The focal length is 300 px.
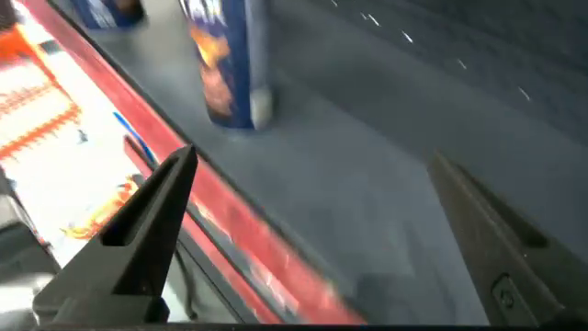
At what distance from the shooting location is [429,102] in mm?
356

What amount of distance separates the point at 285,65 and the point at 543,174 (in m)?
0.311

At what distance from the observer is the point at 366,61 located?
0.400 metres

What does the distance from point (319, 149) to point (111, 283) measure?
25.9 centimetres

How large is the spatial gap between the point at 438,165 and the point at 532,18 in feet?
0.980

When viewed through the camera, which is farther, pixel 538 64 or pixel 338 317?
pixel 538 64

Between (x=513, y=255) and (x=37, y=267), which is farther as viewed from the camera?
(x=37, y=267)

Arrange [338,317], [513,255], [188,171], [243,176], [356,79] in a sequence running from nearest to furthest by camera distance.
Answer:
[513,255]
[188,171]
[338,317]
[243,176]
[356,79]

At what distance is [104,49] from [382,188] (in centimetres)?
38.7

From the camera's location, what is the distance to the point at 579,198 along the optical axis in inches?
11.12

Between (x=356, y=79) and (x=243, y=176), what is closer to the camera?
(x=243, y=176)

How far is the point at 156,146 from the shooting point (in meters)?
0.328

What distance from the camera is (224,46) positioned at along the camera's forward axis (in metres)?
0.231

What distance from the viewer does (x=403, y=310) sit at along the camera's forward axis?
0.722 feet

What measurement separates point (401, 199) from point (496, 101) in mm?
200

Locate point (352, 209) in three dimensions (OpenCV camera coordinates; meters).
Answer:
(0.054, 0.040, 0.270)

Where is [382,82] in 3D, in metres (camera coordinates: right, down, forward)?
(0.113, -0.103, 0.376)

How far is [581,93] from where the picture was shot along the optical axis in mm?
308

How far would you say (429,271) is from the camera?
23.7cm

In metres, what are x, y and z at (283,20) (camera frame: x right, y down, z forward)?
(-0.014, -0.224, 0.465)

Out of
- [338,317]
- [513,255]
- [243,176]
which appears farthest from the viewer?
[243,176]

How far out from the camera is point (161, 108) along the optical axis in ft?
1.091

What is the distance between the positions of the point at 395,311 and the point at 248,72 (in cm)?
21.9
